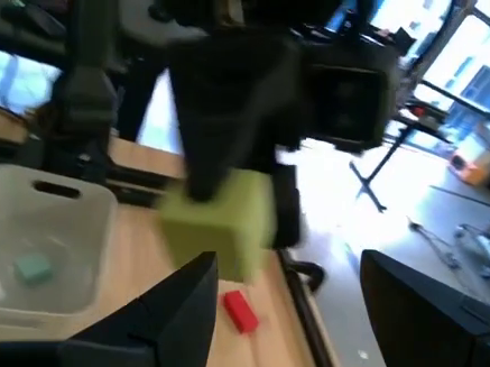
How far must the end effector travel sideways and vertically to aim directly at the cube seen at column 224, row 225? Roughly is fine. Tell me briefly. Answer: The move is 2 cm left and 1 cm up.
